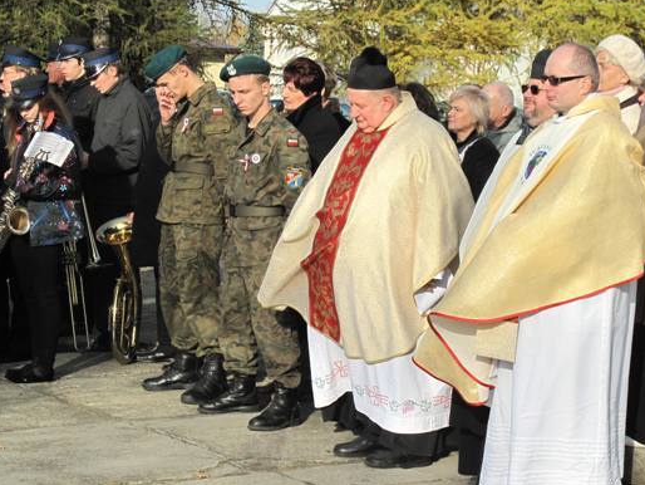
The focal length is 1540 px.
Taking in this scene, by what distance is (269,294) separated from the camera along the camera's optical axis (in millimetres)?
7866

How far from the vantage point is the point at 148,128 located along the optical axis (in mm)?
10582

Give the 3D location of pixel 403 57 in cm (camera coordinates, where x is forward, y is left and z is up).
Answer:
(2272, -119, 273)

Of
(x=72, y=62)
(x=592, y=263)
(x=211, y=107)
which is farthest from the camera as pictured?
(x=72, y=62)

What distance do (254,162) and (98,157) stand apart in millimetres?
2539

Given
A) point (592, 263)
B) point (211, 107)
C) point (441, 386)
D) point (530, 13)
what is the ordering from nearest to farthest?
point (592, 263)
point (441, 386)
point (211, 107)
point (530, 13)

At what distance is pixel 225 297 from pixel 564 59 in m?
2.95

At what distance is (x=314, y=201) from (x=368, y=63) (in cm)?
76

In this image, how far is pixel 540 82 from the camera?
21.1 ft

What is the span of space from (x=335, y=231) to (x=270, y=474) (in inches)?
49.3

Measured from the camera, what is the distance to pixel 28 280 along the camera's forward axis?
370 inches

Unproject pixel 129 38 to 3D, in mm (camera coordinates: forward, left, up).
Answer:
(20800, 2591, 2743)

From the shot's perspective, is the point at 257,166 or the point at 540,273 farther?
the point at 257,166

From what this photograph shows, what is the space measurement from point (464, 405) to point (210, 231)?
8.93ft

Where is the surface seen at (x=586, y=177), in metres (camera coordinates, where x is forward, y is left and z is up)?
(5.83, -1.00, 0.24)

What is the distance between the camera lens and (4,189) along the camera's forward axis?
959cm

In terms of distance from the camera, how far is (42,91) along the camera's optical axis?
946cm

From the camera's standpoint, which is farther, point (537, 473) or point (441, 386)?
point (441, 386)

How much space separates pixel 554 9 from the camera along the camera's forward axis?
22.6m

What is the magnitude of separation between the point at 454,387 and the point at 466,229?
3.01 ft

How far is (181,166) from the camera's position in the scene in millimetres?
9033

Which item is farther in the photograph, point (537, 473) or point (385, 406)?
point (385, 406)

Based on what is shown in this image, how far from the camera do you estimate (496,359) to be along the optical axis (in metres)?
6.21
